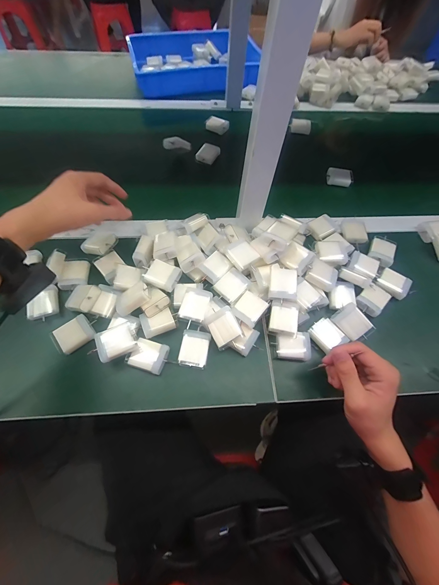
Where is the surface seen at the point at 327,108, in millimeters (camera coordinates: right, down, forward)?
(307, -525, 731)

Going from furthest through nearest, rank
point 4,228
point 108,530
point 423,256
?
point 423,256 → point 108,530 → point 4,228

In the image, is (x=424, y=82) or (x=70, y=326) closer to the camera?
(x=70, y=326)

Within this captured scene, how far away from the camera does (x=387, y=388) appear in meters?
0.298

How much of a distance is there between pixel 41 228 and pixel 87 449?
402 mm

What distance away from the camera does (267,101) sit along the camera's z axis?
318 mm

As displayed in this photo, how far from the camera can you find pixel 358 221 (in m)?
0.497

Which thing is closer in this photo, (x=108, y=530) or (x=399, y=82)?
(x=108, y=530)

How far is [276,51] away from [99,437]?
63.9cm

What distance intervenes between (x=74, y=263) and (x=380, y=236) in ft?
1.825

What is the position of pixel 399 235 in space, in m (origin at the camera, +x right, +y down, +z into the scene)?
(0.353, -0.111, 0.501)

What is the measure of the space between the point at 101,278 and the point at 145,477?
1.181 ft

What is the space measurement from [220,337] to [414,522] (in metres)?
0.334

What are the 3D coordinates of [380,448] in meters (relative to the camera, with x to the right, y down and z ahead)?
(0.195, 0.190, 0.310)

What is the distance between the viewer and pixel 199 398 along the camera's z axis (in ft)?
1.183

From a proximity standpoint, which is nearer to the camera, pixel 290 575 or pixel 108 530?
pixel 290 575

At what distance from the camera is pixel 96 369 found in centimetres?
38.6

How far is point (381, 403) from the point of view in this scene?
0.299 metres

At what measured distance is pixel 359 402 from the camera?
0.294 metres

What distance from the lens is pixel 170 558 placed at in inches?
13.75

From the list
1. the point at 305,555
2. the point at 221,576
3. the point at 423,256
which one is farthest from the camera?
the point at 423,256

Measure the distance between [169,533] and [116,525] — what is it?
0.099 m

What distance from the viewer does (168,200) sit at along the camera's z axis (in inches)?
21.13
